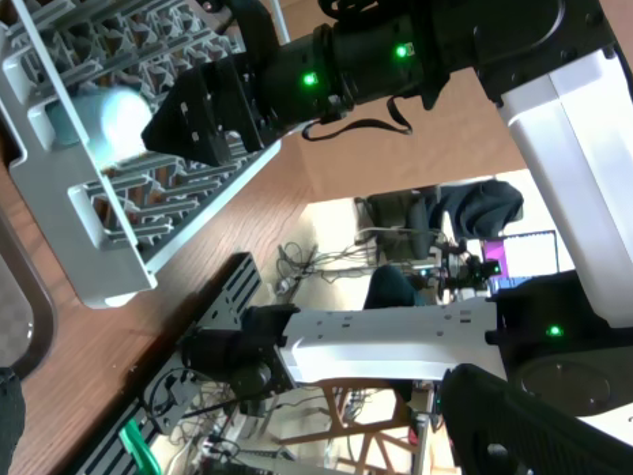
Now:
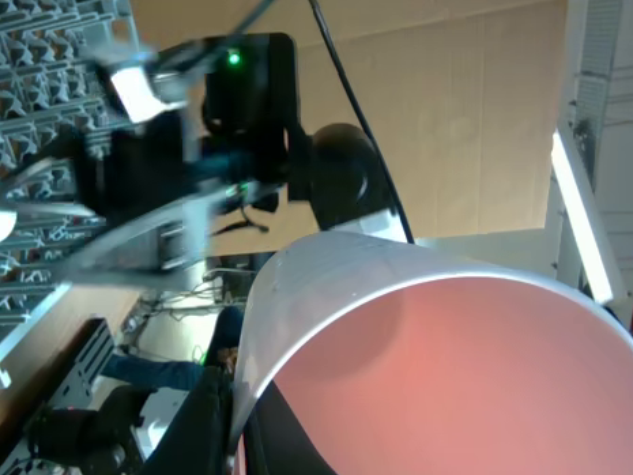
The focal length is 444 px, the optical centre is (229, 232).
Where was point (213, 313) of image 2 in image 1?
[366, 274]
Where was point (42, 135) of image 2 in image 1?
[179, 68]
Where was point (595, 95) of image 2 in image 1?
out of view
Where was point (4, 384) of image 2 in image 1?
[151, 286]
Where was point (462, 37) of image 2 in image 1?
out of view
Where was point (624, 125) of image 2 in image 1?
out of view
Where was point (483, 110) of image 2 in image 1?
out of view
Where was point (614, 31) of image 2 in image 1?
out of view
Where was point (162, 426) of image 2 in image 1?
[308, 344]
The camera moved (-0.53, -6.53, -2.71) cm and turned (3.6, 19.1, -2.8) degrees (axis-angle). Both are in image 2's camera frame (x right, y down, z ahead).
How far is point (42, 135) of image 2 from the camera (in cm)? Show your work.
Match in image 1: (179, 68)
Lens distortion: small
Without the rotation = (179, 68) rotated by (-3.6, -19.1, 2.8) degrees = (29, 79)
Shift in y = 79 - 135 = -56 px
Pixels from centre = 79 - 232 = -153 px
Depth = (focal length * move down - pixels from centre * move ahead) / shift = (444 * (-6.53) - (-153) * (-2.71)) / (-56) = (-2899.32 - 414.63) / (-56) = -3313.95 / (-56) = 59.2 cm
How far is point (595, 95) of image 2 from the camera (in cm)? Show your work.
Match in image 1: out of view, so can't triangulate
Depth by eye ~ 291.5 cm
